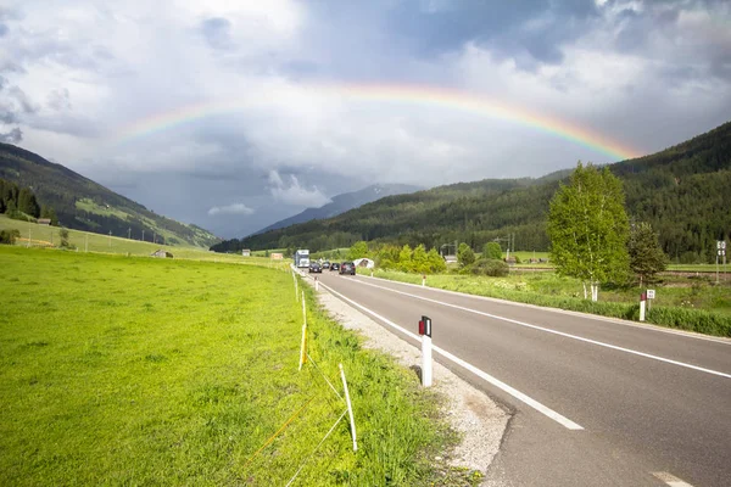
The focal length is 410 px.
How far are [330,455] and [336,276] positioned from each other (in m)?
47.8

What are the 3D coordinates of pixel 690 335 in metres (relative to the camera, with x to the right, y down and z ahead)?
(8.78, 2.49, 11.04)

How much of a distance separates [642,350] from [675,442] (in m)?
5.31

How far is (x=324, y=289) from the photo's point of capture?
30.8 meters

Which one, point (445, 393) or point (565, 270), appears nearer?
point (445, 393)

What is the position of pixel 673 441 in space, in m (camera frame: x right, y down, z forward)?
(3.32, 2.13, 4.40)

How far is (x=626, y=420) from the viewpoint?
5.01 metres

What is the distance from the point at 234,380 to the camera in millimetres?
7609

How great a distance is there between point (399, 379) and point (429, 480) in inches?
131

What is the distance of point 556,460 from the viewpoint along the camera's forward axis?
4.04 m

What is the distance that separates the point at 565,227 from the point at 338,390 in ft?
98.7

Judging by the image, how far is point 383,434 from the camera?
185 inches

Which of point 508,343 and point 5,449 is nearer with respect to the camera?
point 5,449

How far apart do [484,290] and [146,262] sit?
5184cm

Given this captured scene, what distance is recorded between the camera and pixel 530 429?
15.8 ft

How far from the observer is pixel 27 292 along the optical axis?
68.1 feet

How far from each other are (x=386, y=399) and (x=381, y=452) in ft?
5.26

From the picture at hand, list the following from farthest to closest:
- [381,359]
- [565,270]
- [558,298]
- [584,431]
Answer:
[565,270]
[558,298]
[381,359]
[584,431]

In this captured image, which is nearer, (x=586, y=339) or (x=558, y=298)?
(x=586, y=339)

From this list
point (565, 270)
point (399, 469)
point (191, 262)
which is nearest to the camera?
point (399, 469)

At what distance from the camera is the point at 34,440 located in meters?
5.17

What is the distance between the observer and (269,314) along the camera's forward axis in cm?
1627

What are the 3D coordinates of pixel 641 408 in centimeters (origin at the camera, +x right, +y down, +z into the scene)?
(365, 218, 539)
